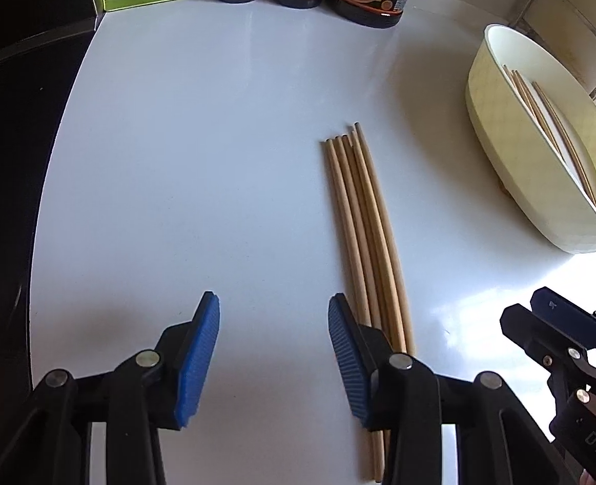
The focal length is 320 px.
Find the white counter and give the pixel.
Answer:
(198,165)

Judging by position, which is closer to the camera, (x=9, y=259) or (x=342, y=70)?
(x=9, y=259)

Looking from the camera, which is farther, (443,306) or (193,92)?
(193,92)

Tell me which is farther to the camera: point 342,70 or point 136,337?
point 342,70

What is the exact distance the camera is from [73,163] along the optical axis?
0.604ft

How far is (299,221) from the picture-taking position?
0.203m

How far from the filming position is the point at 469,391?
0.237 feet

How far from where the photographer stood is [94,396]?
64 mm

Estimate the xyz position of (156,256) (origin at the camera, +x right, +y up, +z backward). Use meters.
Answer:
(-0.086, -0.010, -0.177)

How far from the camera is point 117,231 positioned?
0.579 ft

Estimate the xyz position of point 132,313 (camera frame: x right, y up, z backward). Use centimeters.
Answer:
(-9.6, -4.3, -16.3)

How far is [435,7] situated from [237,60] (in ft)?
1.221

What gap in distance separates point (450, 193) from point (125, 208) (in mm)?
247

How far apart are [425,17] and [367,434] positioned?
0.521m

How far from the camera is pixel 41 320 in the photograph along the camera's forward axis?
0.479ft

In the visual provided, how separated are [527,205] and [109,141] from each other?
353mm

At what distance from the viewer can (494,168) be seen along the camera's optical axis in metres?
0.247

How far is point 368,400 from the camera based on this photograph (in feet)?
0.241
